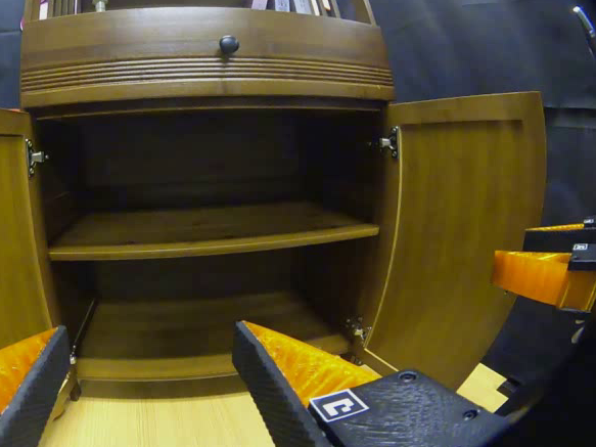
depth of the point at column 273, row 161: 81.7 cm
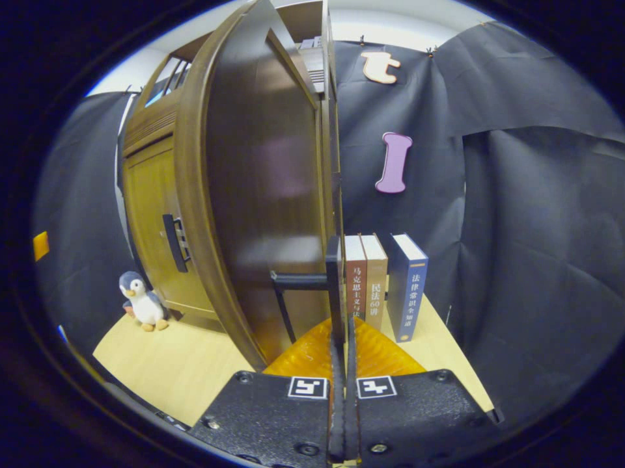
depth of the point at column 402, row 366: 6.9 cm
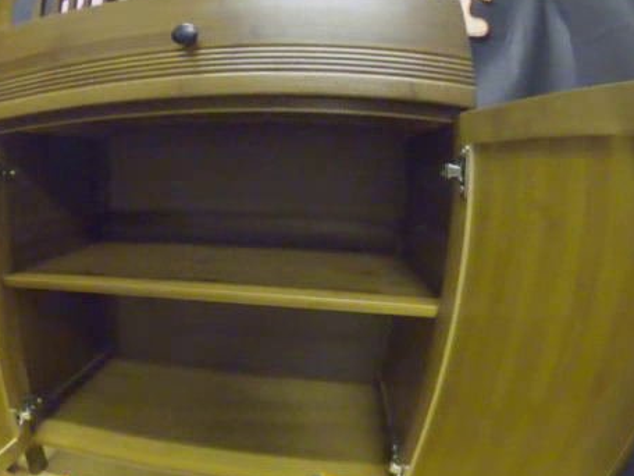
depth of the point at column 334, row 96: 40.9 cm
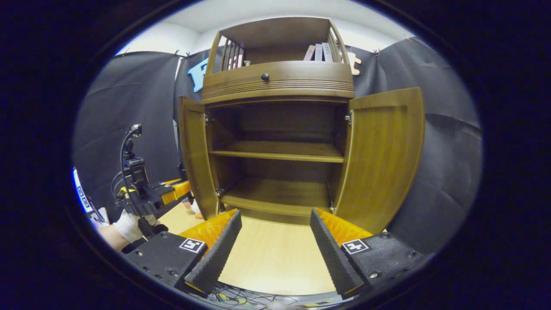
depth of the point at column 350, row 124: 36.2 cm
